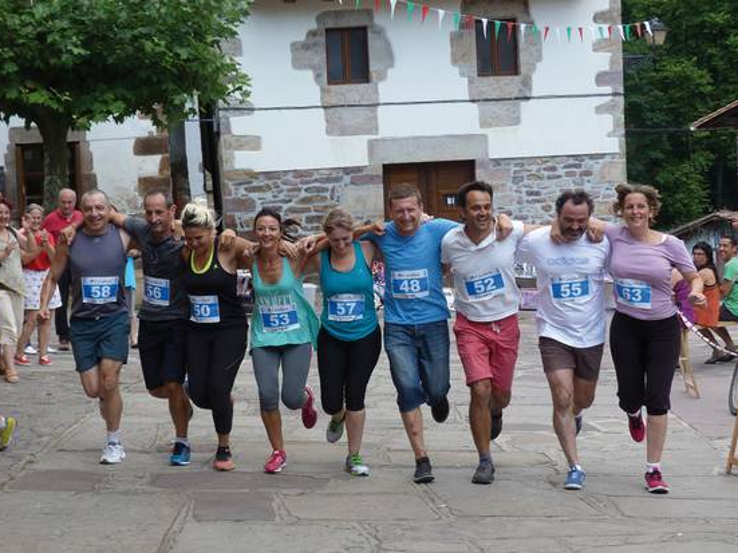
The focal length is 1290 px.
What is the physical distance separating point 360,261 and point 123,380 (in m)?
5.33

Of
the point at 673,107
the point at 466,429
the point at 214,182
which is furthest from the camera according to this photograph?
the point at 673,107

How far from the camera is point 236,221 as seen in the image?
22.0m

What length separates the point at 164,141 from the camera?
20.3m

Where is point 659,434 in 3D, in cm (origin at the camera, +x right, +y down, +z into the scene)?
(169, 92, 754)

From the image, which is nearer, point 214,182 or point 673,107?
point 214,182

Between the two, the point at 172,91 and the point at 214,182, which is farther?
the point at 214,182

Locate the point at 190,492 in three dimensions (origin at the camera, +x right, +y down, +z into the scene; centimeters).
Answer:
(-100, 121, 722)

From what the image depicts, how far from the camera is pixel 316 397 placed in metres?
11.4

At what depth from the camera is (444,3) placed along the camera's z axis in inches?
857

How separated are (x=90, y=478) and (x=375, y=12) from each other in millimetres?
15229

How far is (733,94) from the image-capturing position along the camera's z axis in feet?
138

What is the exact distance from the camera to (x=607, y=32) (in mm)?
21842

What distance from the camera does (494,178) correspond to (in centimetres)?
2200

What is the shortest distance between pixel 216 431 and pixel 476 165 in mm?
13952

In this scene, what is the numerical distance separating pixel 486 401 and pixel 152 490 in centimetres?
199

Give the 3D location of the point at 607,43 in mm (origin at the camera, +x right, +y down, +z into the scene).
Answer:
(4036, -3946, 21936)

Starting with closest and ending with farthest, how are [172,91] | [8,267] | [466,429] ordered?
[466,429] < [8,267] < [172,91]

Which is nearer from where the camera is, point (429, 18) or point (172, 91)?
point (172, 91)

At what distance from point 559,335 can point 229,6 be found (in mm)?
8229

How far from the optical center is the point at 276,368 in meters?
7.72

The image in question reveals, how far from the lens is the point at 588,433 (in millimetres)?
9705

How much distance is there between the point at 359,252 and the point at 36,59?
712 centimetres
